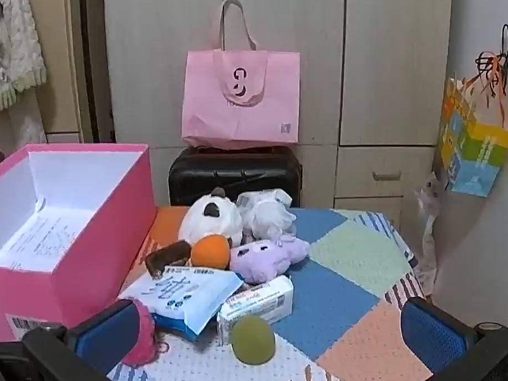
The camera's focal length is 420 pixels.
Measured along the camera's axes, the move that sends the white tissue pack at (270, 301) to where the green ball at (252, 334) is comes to 1.6 cm left, 2.3 cm down and 3.2 cm back.
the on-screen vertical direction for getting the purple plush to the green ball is down
